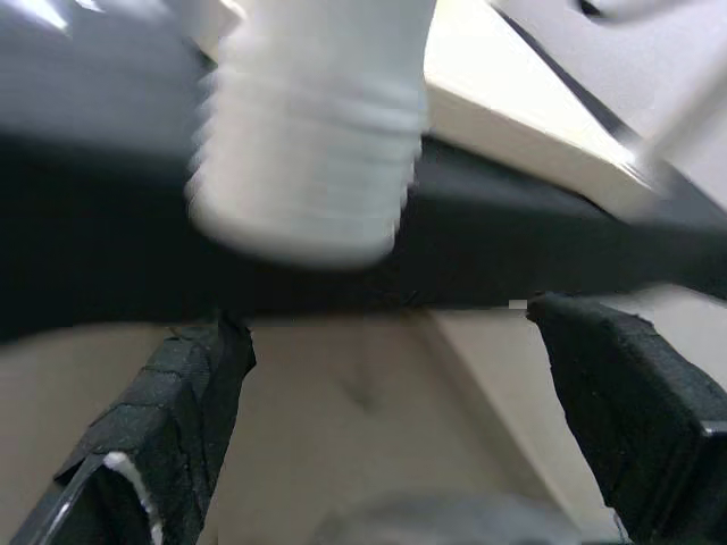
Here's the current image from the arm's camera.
From the viewpoint of this photo, pixel (180, 461) is 0.07 metres away.
From the viewpoint of this photo, pixel (172, 388) is 0.07 metres away.
From the viewpoint of this photo, pixel (662, 153) is 0.39 metres away.
From the viewpoint of this photo, pixel (620, 375) is 0.07 metres away.
